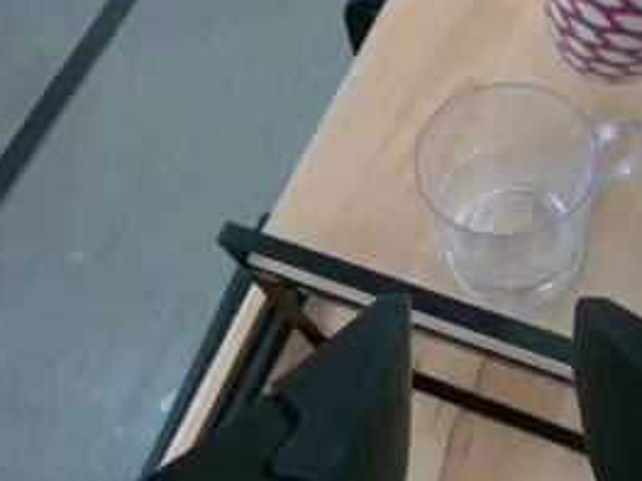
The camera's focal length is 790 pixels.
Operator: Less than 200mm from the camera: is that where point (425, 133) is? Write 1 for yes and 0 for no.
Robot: 0
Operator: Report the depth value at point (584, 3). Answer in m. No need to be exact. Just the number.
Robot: 0.29
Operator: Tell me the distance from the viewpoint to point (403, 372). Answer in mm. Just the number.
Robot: 91
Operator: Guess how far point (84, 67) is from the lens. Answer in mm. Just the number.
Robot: 1958
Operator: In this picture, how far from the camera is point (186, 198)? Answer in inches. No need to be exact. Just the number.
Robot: 67
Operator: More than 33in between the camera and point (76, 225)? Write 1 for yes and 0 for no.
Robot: 1
